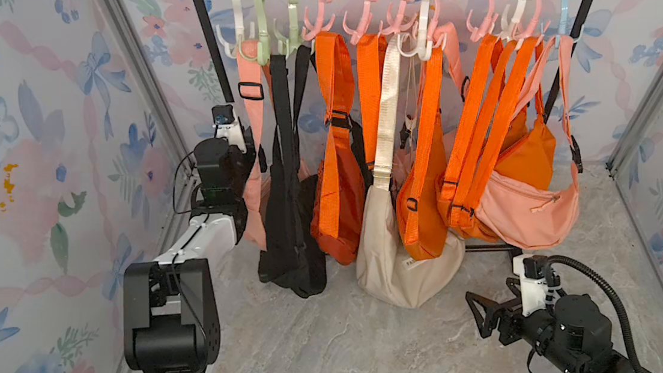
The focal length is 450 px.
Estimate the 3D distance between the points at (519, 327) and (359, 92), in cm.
47.2
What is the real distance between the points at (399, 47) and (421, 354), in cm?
58.5
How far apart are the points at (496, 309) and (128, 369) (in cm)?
50.5
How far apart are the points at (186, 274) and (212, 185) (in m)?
0.24
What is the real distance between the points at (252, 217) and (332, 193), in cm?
16.9
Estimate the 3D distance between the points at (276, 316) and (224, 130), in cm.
40.4
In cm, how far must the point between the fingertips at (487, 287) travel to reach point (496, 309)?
10.4
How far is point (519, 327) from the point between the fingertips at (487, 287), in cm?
10.5
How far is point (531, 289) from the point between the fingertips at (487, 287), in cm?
10.8
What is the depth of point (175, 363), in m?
0.51
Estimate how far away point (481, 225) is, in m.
0.92
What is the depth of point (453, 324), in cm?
94.9
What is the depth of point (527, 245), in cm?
93.8
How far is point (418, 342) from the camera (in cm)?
91.9
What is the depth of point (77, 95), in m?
0.83
